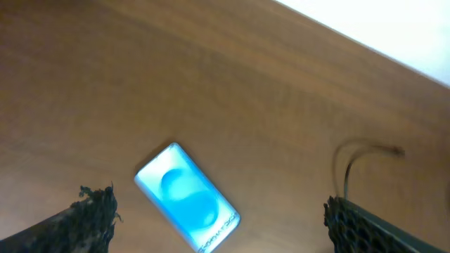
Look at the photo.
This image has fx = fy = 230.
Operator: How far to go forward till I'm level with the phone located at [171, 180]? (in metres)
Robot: 0.198 m
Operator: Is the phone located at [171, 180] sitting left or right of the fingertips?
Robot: left
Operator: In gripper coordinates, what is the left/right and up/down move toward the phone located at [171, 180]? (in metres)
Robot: 0.080 m to the left, 0.148 m down
